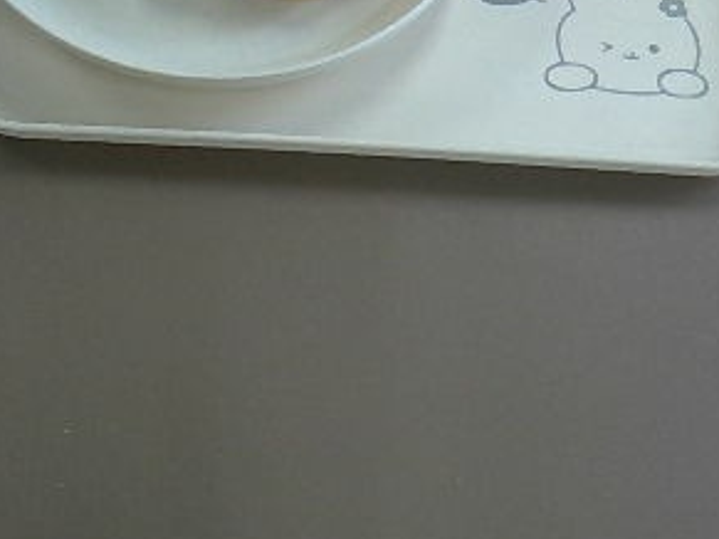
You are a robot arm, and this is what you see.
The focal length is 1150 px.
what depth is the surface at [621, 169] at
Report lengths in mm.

411 millimetres

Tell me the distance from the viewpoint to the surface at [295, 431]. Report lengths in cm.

36.9 centimetres

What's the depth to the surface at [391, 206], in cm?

40.5 centimetres

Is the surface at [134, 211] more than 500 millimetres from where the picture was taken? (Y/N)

N

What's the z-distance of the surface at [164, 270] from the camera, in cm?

39.0 centimetres

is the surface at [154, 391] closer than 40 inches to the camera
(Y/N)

Y

